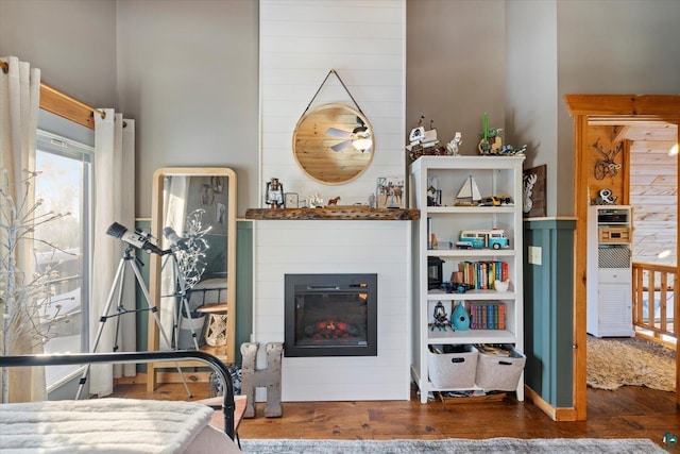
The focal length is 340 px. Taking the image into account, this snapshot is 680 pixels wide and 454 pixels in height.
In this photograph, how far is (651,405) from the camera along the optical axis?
8.36ft

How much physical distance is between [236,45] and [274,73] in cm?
62

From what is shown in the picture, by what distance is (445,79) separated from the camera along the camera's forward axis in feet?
9.88

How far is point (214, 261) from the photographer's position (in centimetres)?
291

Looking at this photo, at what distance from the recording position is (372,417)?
7.91ft

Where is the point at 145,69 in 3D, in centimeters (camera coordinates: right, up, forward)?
(-166, 134, 293)

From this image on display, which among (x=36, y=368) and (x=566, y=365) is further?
(x=566, y=365)

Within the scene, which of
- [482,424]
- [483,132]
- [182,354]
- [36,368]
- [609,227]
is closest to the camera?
[182,354]

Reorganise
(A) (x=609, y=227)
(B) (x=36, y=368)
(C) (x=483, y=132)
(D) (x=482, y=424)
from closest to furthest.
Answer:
(B) (x=36, y=368)
(D) (x=482, y=424)
(C) (x=483, y=132)
(A) (x=609, y=227)

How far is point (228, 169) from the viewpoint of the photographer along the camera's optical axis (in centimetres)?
288

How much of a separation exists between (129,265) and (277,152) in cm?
159

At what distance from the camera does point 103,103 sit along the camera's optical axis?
2.79m

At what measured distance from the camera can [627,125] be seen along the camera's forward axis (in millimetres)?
4172

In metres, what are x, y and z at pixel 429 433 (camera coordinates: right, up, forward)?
(0.58, -1.33, 2.22)

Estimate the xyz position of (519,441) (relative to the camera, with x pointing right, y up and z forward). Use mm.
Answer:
(1110, -1331, 2129)

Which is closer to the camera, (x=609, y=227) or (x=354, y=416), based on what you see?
(x=354, y=416)

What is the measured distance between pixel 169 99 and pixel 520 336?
11.3 feet

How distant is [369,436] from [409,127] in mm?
2395

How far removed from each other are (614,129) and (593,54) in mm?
2730

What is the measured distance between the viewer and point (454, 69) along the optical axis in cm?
301

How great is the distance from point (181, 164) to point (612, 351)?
4662 millimetres

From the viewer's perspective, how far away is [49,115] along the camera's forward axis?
7.39 ft

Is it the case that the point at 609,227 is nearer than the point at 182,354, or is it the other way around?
the point at 182,354
